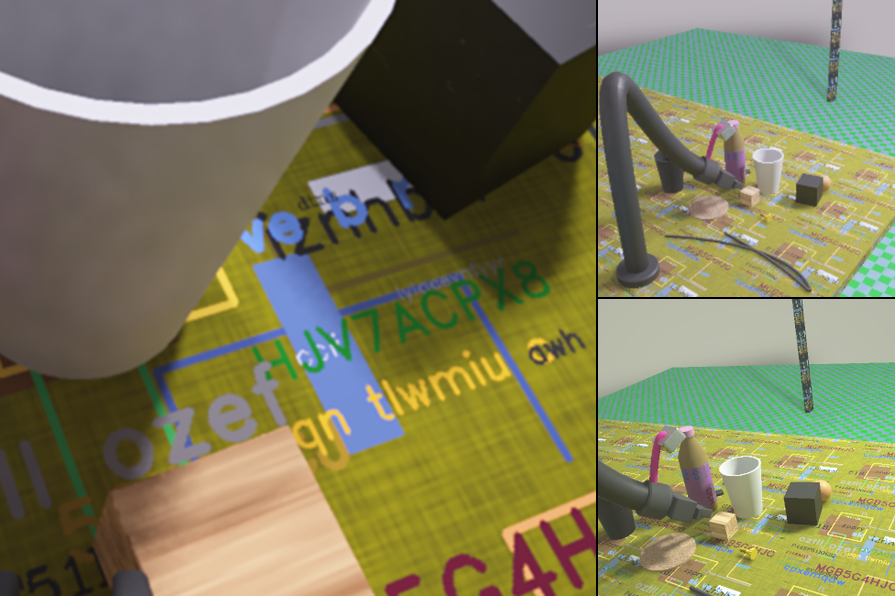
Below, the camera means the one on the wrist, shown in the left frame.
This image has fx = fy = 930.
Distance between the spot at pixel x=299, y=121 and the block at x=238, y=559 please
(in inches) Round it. 3 in
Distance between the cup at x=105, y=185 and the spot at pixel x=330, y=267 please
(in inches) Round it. 5 in
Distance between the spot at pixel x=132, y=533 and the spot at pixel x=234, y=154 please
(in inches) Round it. 3 in
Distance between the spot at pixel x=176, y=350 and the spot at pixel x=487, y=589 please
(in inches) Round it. 3 in
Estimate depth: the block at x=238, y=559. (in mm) 159 mm
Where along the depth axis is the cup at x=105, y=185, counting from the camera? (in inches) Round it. 5 in
